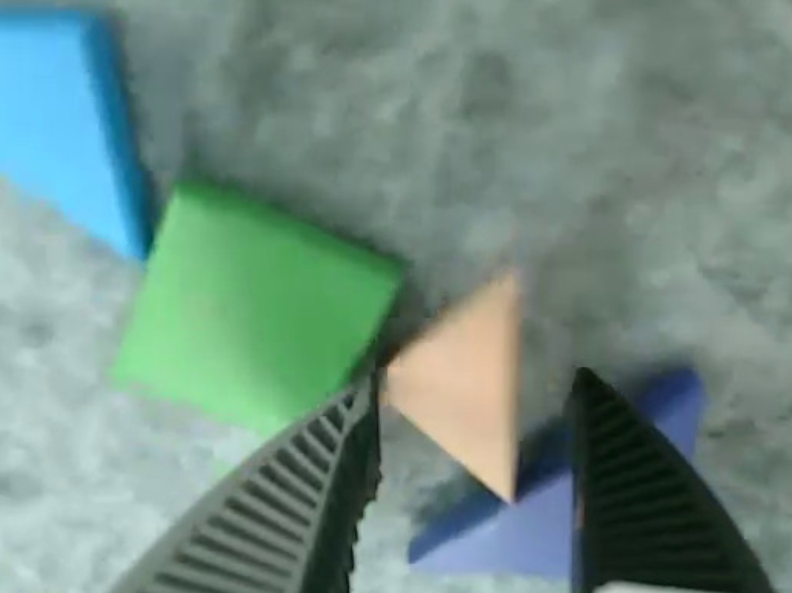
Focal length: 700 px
teleop here, will the green square at 259,311 fit between the pads at 2cm open? Write 1 for yes and 0 for no.
Answer: 0
what depth is the blue triangle at 43,125 at
No need to be exact.
Answer: about 10cm
Roughly how far is the green square at 259,311 from the tan triangle at 454,380 in the actual scene? No need to be exact.
Answer: about 3cm
